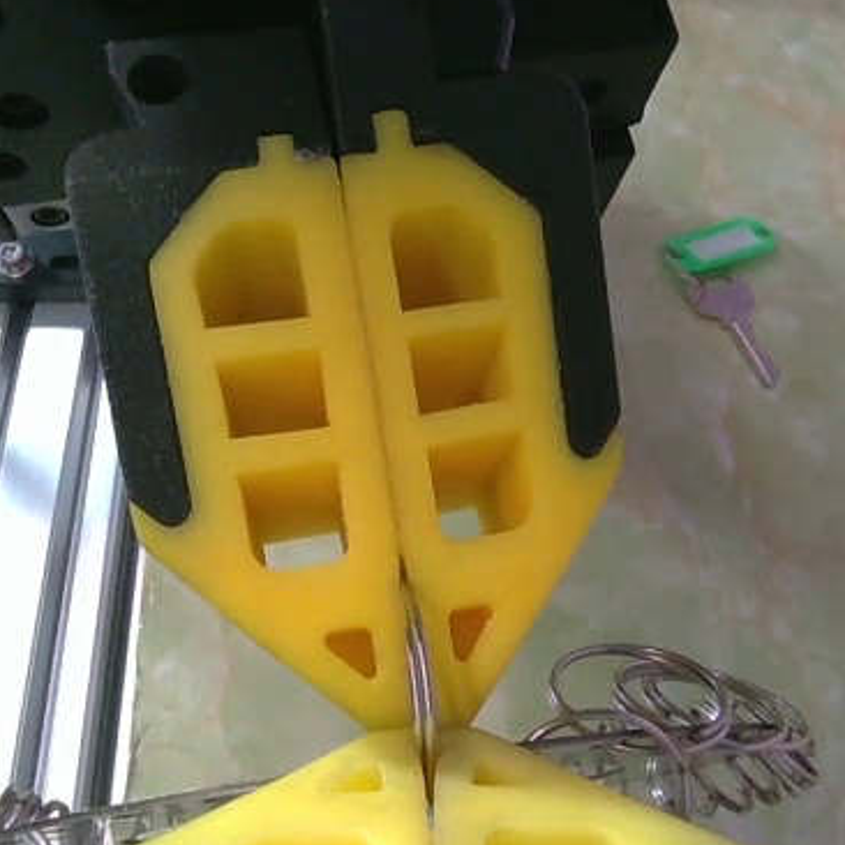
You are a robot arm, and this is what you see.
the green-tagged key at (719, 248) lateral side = right
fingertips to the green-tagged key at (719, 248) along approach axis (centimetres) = 27.0
